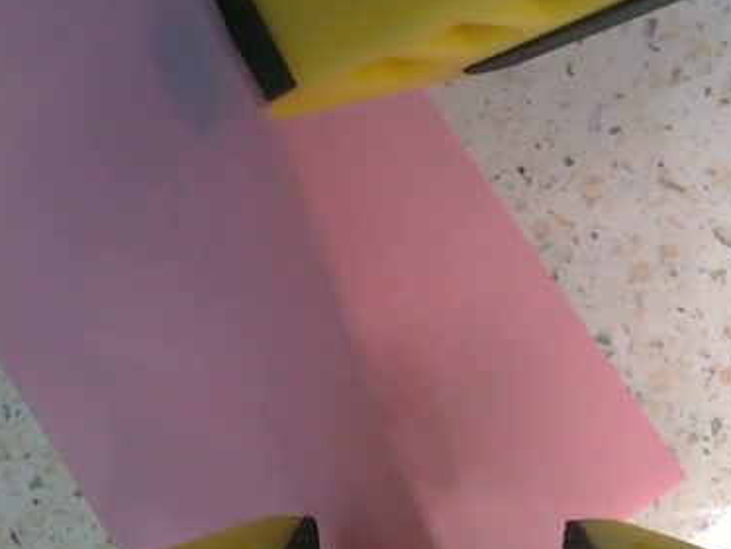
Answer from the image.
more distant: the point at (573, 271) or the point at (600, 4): The point at (573, 271).
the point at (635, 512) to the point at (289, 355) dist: 0.068 m.
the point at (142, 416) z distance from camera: 0.146 m.
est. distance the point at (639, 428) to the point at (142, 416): 0.091 m.
